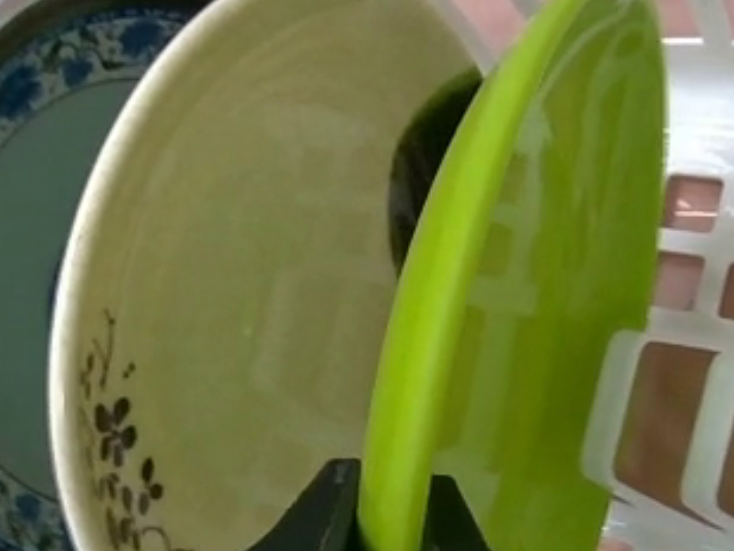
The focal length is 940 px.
**Question:** How far off is the point at [250, 115] from whoever took this picture?
[a] 303mm
[b] 176mm
**Answer:** [b]

**Question:** If you stretched a string from the point at [200, 160] straight to the point at [687, 150], how long would it be?
[a] 476mm
[b] 322mm
[c] 218mm
[d] 148mm
**Answer:** [d]

**Question:** Of the point at [597, 331] and the point at [687, 150], which lies nearer to the camera?
[a] the point at [597, 331]
[b] the point at [687, 150]
**Answer:** [a]

**Question:** Find the distance between the point at [578, 537] and the camera.
[a] 209mm
[b] 297mm
**Answer:** [a]

**Question:** Where along the depth axis is the point at [200, 160], counting from the camera?
[a] 275mm
[b] 167mm
**Answer:** [b]

**Question:** From this vantage point, how far off is the point at [336, 241]?
[a] 213mm
[b] 92mm
[c] 140mm
[d] 60mm
**Answer:** [a]

